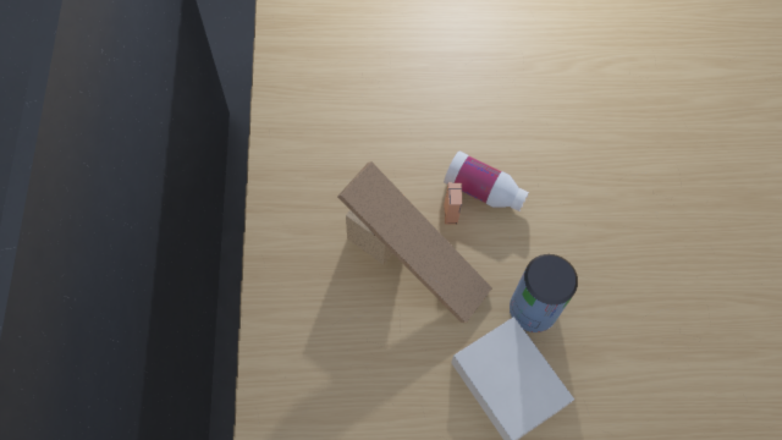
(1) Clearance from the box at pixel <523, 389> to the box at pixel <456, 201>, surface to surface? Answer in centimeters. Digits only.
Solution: 16.1
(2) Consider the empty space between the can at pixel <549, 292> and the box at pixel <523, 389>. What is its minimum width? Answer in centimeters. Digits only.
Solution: 0.7
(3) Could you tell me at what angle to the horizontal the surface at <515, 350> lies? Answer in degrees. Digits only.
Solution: 0
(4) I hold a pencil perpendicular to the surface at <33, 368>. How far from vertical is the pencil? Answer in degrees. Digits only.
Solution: 90
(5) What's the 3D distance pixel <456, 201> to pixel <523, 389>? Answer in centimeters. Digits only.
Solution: 26.1
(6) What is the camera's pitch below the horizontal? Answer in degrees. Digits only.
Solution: 65
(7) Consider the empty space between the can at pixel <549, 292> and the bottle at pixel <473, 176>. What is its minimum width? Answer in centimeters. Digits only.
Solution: 10.4
